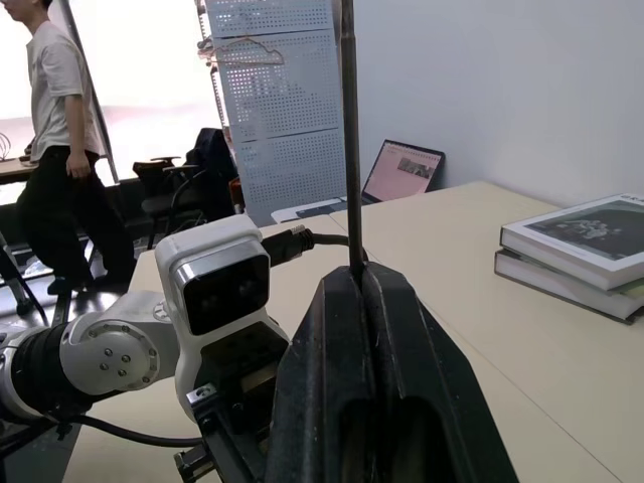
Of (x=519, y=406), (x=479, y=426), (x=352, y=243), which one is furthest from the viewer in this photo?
(x=519, y=406)

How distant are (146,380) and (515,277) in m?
0.450

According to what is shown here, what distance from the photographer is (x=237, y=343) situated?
199mm

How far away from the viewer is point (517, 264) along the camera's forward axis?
1.667 ft

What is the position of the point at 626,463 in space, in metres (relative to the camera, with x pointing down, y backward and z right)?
(0.151, -0.279, 0.215)

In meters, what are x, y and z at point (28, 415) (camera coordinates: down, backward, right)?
(0.113, -0.265, -0.198)

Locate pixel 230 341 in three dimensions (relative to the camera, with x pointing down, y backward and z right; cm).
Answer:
(4.7, -19.8, -4.5)

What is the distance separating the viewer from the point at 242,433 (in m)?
0.174

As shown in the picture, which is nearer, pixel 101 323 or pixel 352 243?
pixel 352 243

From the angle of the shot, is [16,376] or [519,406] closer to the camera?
[16,376]

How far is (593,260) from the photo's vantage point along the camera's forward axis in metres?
0.423

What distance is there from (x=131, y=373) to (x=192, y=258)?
0.134m

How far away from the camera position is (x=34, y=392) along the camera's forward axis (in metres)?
0.263

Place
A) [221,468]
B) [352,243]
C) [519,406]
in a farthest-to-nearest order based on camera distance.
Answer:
1. [519,406]
2. [221,468]
3. [352,243]

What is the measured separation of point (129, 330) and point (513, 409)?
1.011 ft

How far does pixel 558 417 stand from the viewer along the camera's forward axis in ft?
1.048

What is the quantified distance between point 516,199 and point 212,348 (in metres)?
0.742

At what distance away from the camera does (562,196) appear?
0.732 m

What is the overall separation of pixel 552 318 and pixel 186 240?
0.418m

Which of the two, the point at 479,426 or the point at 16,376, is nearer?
the point at 479,426

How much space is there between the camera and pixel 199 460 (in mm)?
182

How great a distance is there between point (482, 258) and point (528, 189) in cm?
31.4

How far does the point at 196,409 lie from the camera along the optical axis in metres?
0.176
